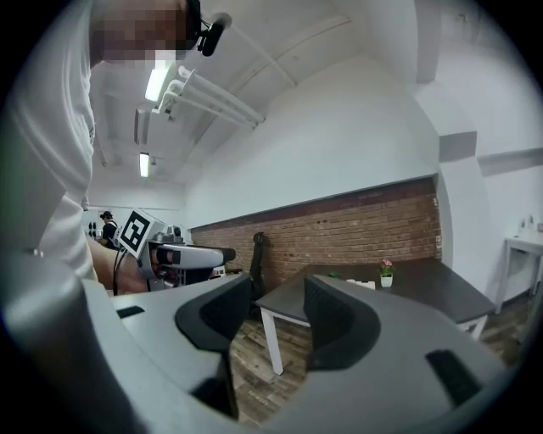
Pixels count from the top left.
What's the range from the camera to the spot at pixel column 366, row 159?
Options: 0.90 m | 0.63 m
0.90 m
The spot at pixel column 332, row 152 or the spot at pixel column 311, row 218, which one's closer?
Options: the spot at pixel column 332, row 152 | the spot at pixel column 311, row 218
the spot at pixel column 332, row 152
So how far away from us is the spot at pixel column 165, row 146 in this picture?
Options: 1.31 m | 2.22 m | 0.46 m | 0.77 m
2.22 m
